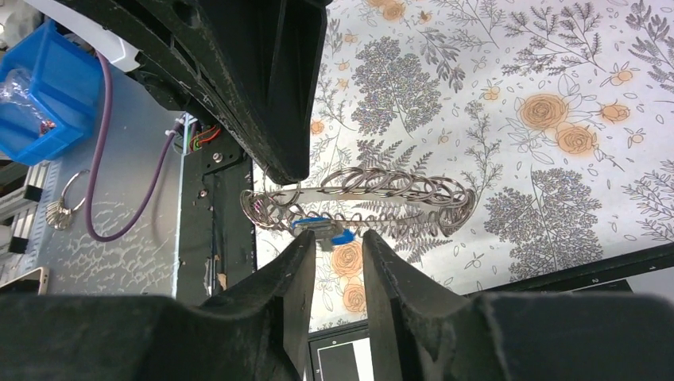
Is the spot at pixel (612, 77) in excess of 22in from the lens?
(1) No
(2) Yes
1
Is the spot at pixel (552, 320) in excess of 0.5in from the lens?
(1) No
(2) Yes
2
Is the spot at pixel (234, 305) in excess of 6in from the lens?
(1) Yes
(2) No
2
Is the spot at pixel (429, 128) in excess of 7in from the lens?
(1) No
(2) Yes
2
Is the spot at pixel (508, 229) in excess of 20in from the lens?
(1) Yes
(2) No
2
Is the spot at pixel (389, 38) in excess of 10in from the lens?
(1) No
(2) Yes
2
